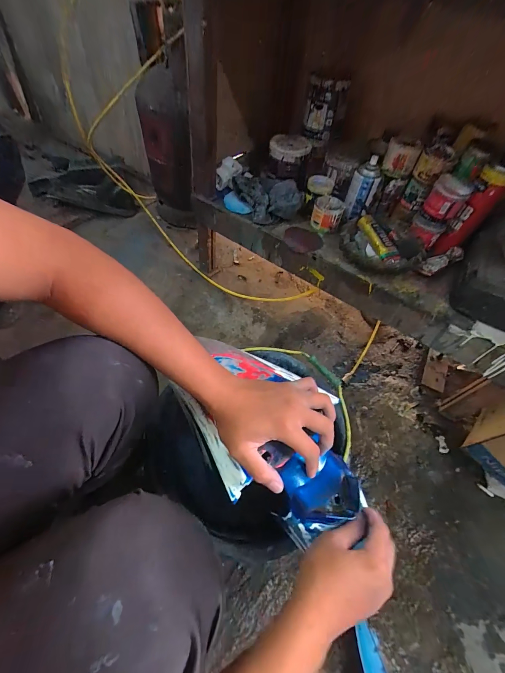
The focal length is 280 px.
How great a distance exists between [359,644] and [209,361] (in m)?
0.566

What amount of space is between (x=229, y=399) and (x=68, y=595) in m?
0.193

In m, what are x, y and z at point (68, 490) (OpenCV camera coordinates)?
(-0.193, 0.162, 0.300)

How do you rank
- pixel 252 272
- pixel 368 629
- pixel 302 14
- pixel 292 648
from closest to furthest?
pixel 292 648, pixel 302 14, pixel 368 629, pixel 252 272

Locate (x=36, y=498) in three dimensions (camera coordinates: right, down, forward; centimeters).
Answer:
(-21.9, 16.4, 28.9)

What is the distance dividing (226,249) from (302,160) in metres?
0.425

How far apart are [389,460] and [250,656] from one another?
0.556 metres

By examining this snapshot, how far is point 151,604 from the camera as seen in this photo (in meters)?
0.184

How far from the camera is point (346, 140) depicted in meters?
0.763

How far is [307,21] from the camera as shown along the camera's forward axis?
475mm

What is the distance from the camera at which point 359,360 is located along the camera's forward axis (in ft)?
2.854

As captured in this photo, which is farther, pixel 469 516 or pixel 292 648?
pixel 469 516

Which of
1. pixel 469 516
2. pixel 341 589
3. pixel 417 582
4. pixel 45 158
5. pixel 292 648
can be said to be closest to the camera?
pixel 292 648

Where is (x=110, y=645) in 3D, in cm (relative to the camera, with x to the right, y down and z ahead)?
(-8.4, 18.3, 16.9)

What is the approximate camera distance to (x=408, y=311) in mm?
619

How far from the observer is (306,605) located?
273 millimetres

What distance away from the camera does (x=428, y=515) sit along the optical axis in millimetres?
632

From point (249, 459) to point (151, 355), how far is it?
154 mm

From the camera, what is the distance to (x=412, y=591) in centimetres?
55.6

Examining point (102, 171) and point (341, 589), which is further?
point (102, 171)

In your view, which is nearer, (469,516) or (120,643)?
(120,643)

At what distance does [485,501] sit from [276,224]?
82.6 cm

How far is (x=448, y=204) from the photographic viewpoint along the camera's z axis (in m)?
0.607
